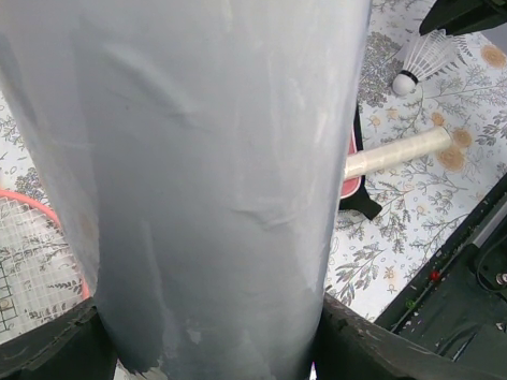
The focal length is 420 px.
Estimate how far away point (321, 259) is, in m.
0.095
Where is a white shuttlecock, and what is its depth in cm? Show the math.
Pixel: (431, 50)
Opposite edges: (409, 47), (430, 74)
Size in the image = sqrt((430 - 409)^2 + (74 - 47)^2) = 34 px
Actual size: about 4.4 cm
Depth = focal length * actual size / size in the image = 420 * 4.4 / 34 = 54.4 cm
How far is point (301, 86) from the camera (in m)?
0.062
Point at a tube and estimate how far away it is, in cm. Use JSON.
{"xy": [183, 110], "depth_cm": 5.9}
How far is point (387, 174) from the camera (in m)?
0.496
